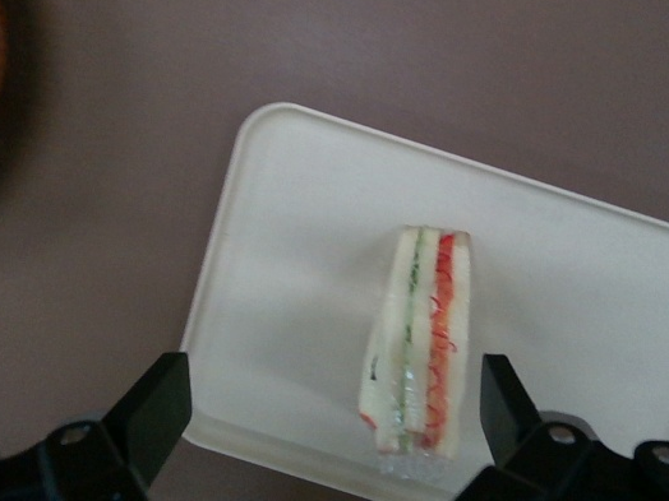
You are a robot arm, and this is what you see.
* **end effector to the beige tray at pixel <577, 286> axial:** 19 cm
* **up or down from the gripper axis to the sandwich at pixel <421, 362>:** down
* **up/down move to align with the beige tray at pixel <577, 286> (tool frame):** 4 cm down
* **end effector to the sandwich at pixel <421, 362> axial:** 13 cm
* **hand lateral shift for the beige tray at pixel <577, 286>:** 16 cm to the right
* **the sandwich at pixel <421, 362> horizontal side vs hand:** right
